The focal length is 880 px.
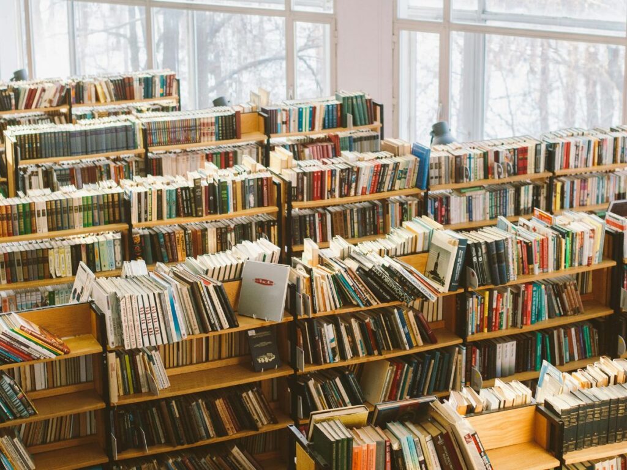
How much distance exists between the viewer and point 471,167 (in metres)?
7.44

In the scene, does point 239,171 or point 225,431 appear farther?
point 239,171

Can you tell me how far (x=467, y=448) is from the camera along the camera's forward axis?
3729 millimetres

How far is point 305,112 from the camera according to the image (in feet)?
29.1

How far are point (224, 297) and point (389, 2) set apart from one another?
790cm

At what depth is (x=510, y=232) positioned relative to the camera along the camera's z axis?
5.49 meters

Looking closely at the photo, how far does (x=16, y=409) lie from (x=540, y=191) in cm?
496

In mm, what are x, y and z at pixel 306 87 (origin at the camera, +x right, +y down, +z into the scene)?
(-104, -2184, 13023)

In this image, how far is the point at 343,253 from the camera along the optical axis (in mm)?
5156

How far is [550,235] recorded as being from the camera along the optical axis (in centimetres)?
546

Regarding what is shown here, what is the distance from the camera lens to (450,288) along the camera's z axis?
520 cm

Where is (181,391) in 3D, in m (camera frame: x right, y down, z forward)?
(-0.70, 0.84, 4.68)

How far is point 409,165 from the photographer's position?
23.9ft

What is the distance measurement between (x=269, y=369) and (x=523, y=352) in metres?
1.75

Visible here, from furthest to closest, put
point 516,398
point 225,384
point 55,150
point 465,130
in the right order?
point 465,130 → point 55,150 → point 225,384 → point 516,398

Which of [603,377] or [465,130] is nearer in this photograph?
[603,377]

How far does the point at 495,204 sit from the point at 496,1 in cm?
386

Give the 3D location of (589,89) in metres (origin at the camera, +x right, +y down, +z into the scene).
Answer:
(3.09, -1.64, 9.84)

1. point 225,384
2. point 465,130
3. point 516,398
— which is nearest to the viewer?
point 516,398

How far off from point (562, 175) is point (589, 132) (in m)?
0.50

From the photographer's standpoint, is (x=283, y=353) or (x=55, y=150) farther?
(x=55, y=150)

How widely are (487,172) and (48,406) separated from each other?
4.39 meters

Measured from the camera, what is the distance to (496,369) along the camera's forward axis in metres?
5.57
